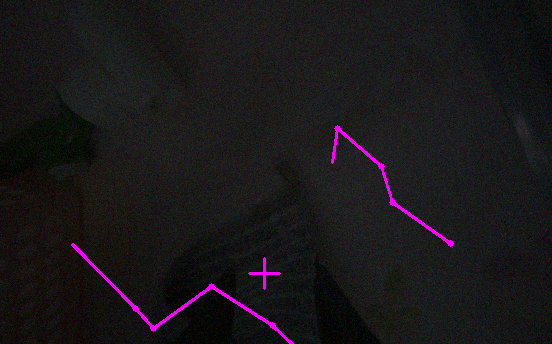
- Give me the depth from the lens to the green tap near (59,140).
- Approximately 14.3 cm.
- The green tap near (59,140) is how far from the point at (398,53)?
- Approximately 25.3 cm.
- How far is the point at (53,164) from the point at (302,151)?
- Approximately 18.4 cm.
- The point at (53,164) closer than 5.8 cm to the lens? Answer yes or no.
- No.
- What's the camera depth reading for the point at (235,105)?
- Approximately 15.0 cm.
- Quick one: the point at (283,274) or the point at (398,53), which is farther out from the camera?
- The point at (283,274).
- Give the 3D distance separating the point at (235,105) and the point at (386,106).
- Approximately 11.3 cm.
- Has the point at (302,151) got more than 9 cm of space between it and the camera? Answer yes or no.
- Yes.
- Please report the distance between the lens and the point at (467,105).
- Approximately 13.8 cm.
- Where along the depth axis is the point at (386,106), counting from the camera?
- Approximately 14.2 cm.
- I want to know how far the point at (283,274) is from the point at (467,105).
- Approximately 18.3 cm.
